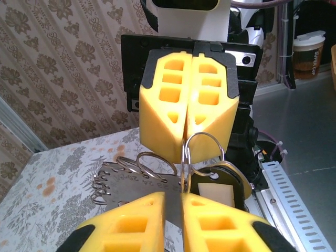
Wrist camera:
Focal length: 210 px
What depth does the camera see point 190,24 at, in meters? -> Estimated at 0.14 m.
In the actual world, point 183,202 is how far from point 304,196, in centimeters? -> ~44 cm
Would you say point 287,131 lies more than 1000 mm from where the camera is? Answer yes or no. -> no
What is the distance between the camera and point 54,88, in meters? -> Its depth is about 0.73 m.
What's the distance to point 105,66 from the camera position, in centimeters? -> 68 cm from the camera.
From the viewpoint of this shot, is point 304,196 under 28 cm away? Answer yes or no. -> no
